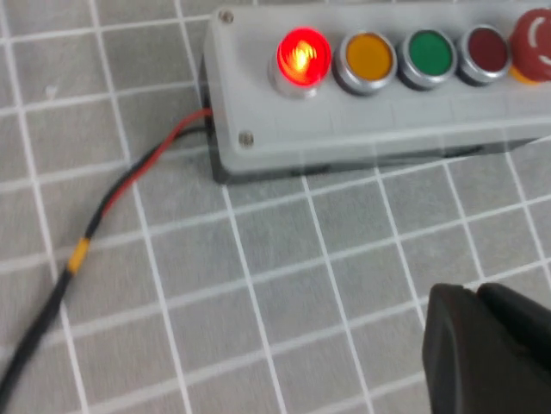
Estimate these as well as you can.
> For a two-finger grasp, how wide is the button at x=366, y=62? No need to be exact. Don't use digits.
Three centimetres.
> Estimate the distance from the camera to the button at x=366, y=62. No need to be exact. Don't use digits.
Twenty-four centimetres.
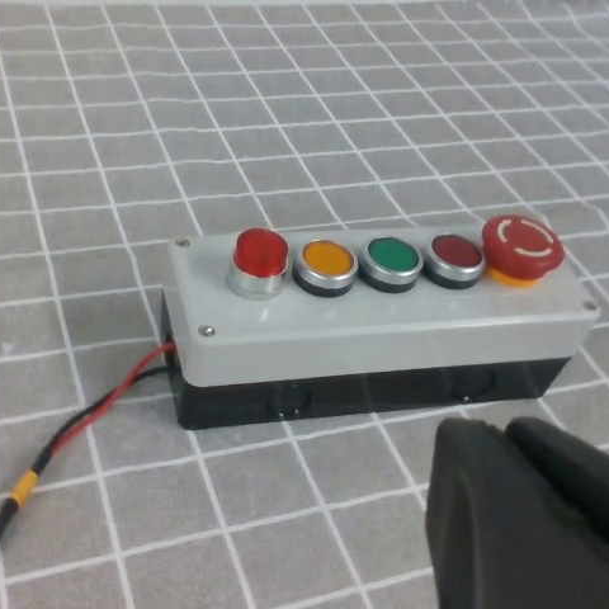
> Estimate the distance from the camera to the button at x=325, y=269. No need to be exact. Don't use digits.
Thirty-five centimetres.
